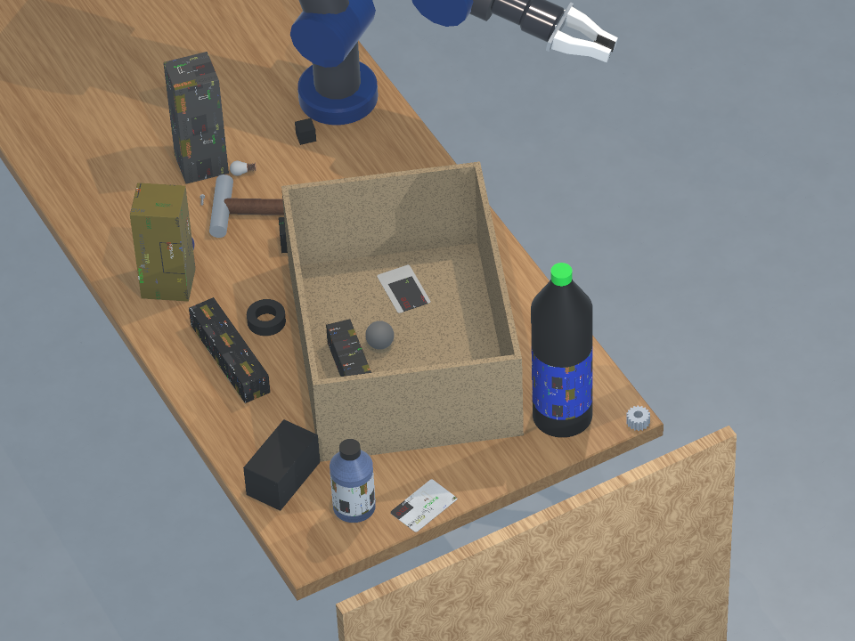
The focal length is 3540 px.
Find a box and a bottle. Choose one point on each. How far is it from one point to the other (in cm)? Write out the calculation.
Box: at (196, 117), depth ≈ 543.7 cm
Bottle: at (562, 355), depth ≈ 502.8 cm
Difference in the image plane ≈ 65.6 cm
Depth difference = 543.7 − 502.8 = 40.9 cm
Distance = √(difference in the image plane² + depth difference²) = √(65.6² + 40.9²) = 77.3 cm
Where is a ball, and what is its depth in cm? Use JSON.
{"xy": [379, 335], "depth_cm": 525.5}
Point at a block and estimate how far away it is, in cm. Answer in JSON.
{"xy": [305, 131], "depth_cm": 556.7}
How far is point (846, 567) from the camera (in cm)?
582.7
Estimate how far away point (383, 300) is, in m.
5.352
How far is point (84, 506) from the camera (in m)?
5.968
